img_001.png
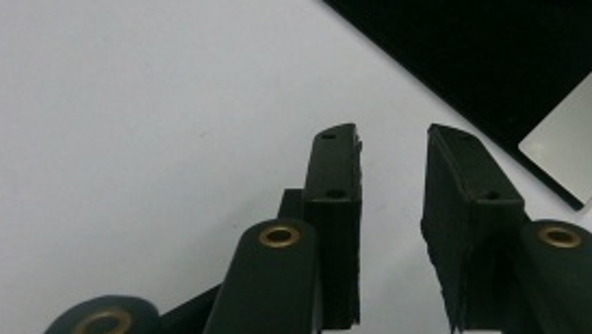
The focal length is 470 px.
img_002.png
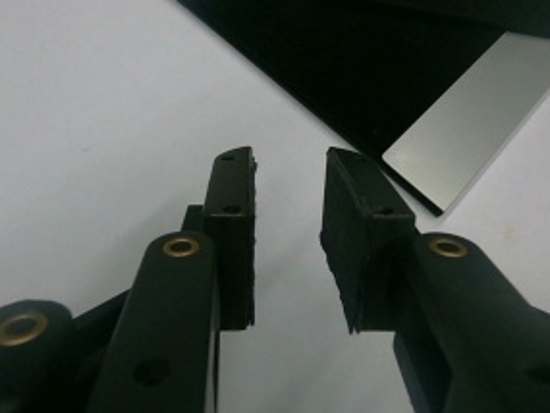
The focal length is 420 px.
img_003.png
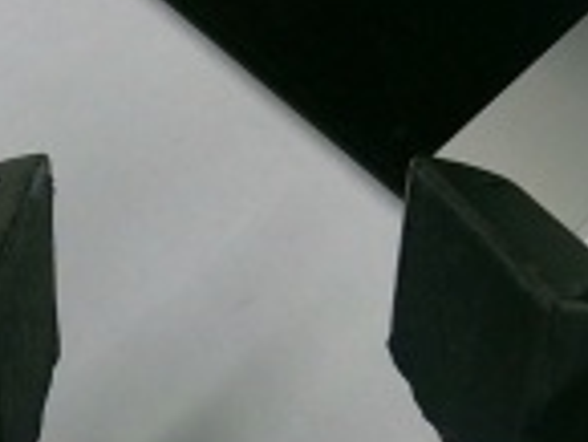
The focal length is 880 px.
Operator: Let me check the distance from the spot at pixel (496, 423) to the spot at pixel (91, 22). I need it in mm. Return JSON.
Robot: {"value_mm": 128}
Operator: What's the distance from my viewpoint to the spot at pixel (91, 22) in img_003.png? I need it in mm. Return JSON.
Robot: {"value_mm": 181}
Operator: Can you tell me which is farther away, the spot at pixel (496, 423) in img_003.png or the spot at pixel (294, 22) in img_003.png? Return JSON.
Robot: {"value": "spot at pixel (294, 22) in img_003.png"}
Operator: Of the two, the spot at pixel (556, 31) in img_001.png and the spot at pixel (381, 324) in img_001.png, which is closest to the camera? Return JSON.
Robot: {"value": "spot at pixel (381, 324) in img_001.png"}
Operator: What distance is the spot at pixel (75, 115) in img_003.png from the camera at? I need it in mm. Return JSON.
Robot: {"value_mm": 168}
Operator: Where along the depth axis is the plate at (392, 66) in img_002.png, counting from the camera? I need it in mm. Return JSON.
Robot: {"value_mm": 175}
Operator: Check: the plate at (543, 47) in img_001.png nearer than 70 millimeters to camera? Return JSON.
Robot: {"value": false}
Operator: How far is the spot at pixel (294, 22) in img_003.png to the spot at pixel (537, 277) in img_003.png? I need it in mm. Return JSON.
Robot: {"value_mm": 120}
